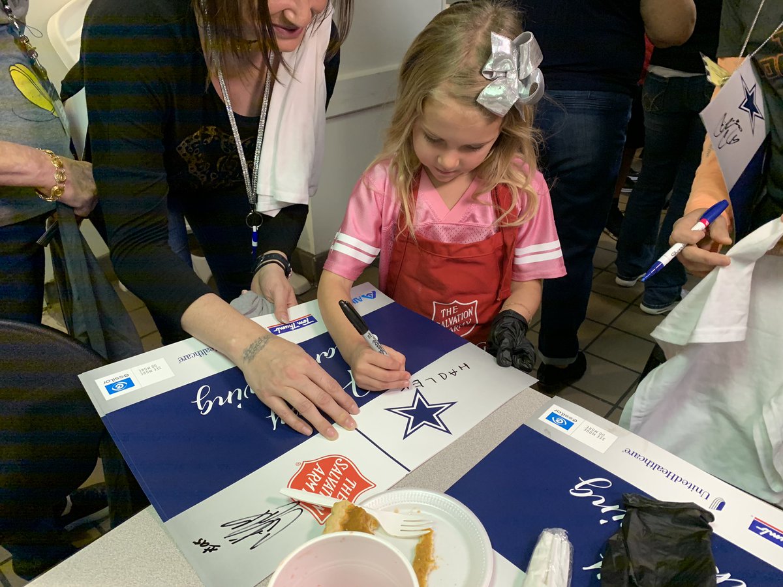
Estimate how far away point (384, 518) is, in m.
0.521
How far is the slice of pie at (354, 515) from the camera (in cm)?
49.8
